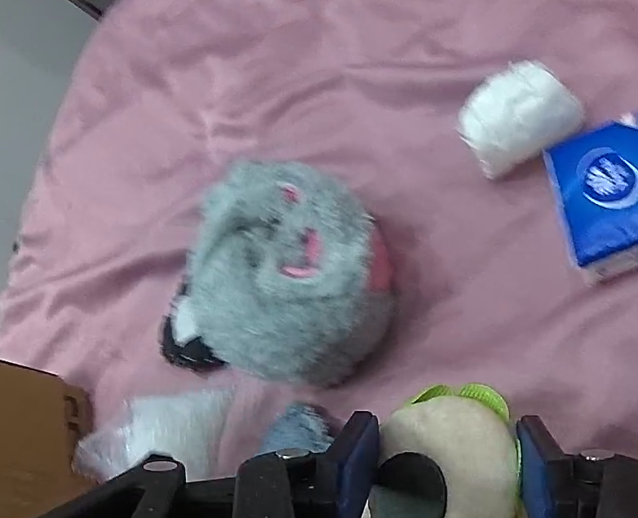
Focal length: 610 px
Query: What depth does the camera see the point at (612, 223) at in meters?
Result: 0.168
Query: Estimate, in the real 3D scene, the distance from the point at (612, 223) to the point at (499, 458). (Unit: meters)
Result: 0.089
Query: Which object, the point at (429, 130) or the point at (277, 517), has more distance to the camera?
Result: point at (429, 130)
